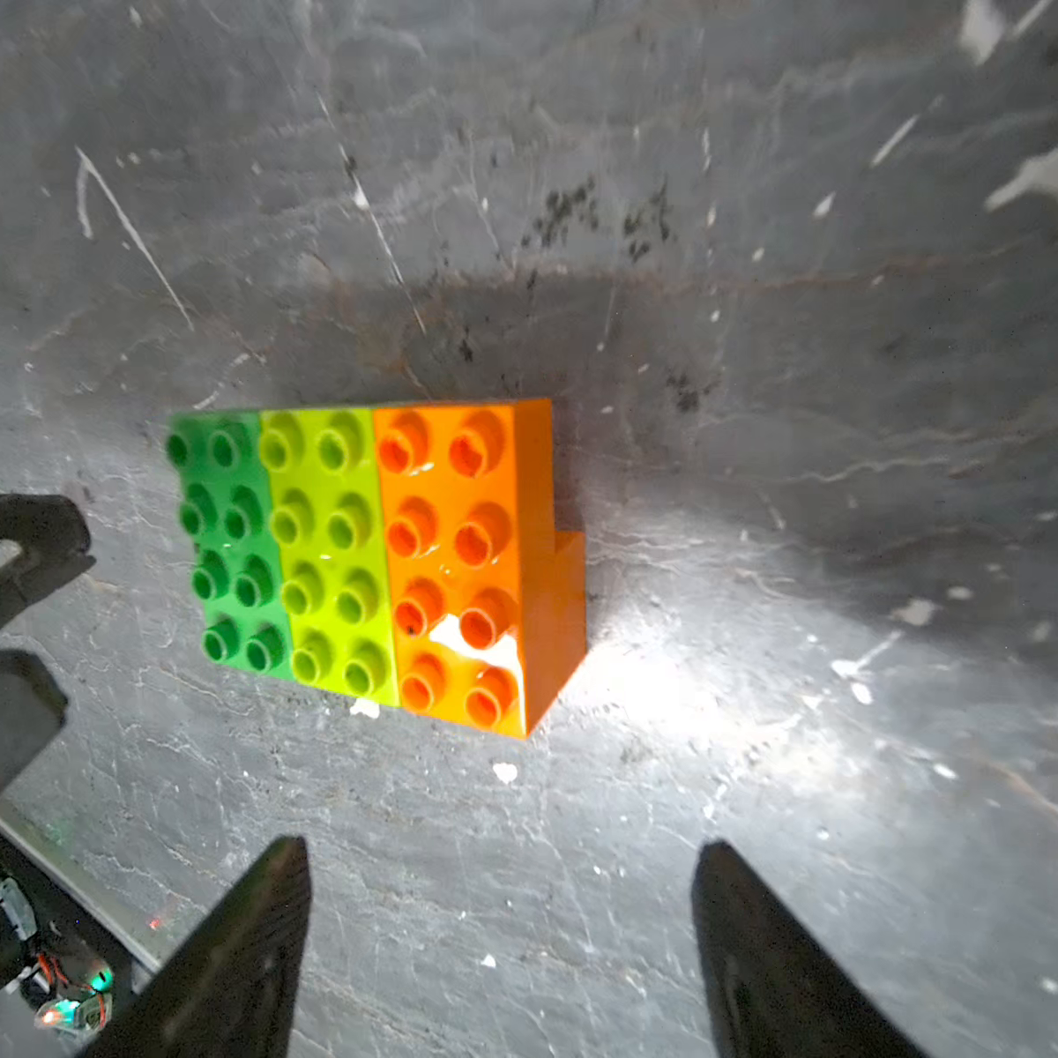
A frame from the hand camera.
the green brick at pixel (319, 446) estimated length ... 0.060 m.
